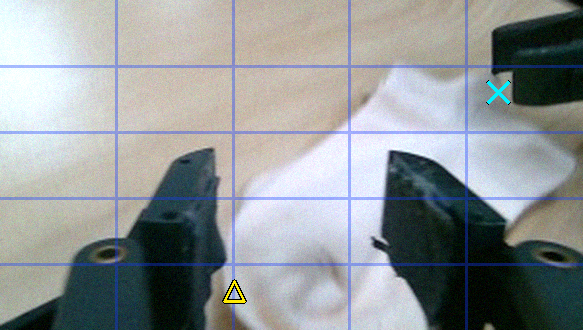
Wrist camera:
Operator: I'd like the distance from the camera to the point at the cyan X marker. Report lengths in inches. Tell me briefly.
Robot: About 8.9 inches from the camera.
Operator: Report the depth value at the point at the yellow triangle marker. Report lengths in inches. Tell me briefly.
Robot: Its depth is about 4.3 inches.
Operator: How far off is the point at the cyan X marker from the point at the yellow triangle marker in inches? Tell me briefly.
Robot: That's roughly 7.2 inches.
